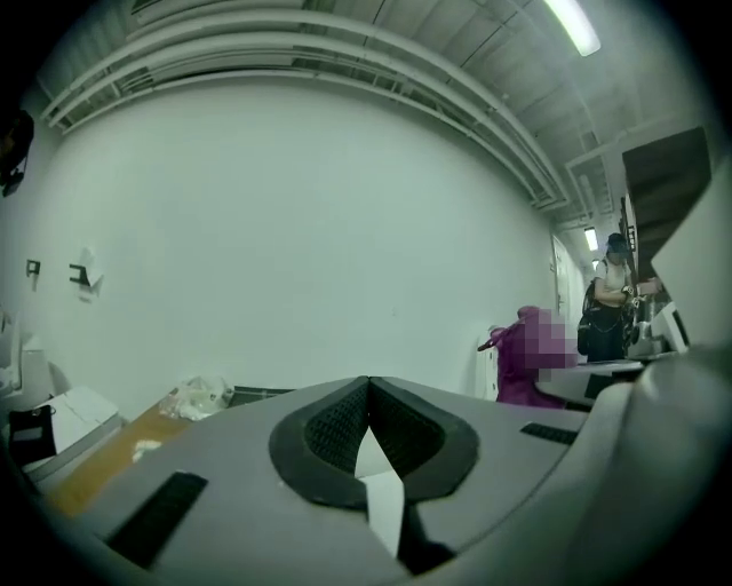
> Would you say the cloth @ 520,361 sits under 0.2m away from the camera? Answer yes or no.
Yes
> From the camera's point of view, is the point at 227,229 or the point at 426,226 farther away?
point at 426,226
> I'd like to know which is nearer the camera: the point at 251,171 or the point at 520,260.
point at 251,171
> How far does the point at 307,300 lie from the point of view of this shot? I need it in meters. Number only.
0.704
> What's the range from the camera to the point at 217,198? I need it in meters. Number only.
0.592
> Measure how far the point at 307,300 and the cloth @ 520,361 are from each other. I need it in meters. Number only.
0.704
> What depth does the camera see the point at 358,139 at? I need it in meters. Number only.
0.842
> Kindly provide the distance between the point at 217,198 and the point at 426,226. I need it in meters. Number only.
1.088
